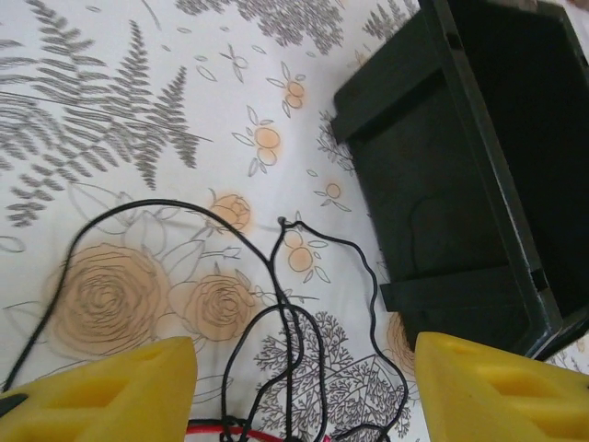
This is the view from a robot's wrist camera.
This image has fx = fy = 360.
<question>You're trying to reach the black bin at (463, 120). Move left or right?</question>
<answer>right</answer>
<question>I want to know how far the black bin is from the camera. Answer in inches. Round it.</question>
<answer>5</answer>
